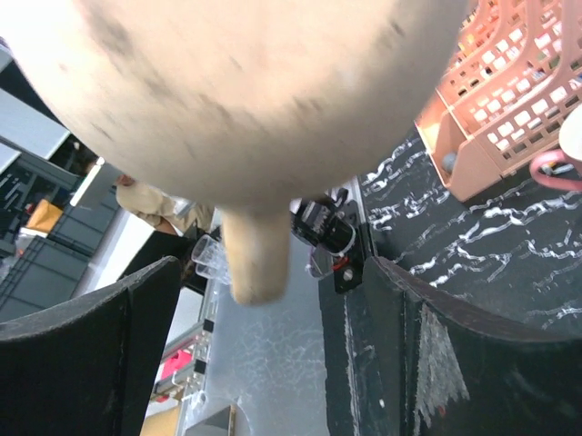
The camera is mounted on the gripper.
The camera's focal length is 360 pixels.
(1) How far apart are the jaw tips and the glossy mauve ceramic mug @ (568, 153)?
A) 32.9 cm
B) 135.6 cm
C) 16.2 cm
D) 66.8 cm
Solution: A
